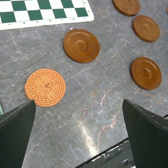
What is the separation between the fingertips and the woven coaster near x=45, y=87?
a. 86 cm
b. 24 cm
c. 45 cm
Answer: b.
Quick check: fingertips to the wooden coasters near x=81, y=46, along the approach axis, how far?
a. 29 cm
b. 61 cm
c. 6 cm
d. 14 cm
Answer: a.
